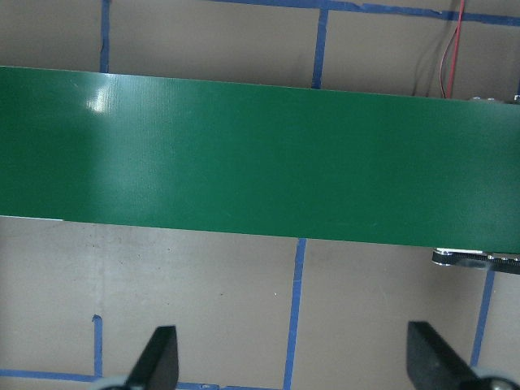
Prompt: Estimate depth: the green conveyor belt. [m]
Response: 0.373 m

